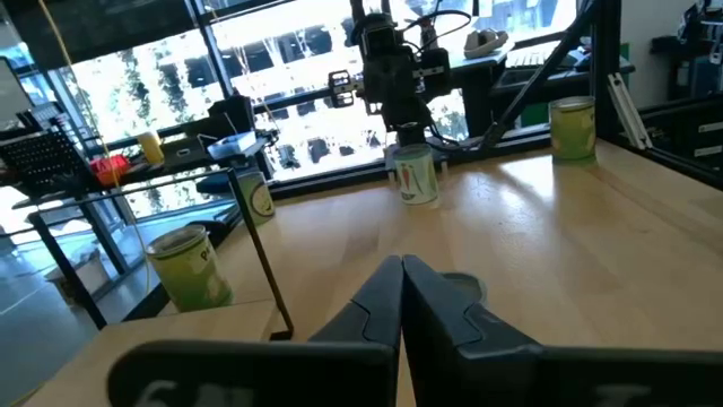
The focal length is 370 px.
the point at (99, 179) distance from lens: 209.8 centimetres
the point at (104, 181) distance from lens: 210.3 centimetres
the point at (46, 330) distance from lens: 218.0 centimetres
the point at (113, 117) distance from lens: 312.2 centimetres
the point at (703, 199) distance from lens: 42.0 centimetres
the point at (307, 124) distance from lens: 327.4 centimetres
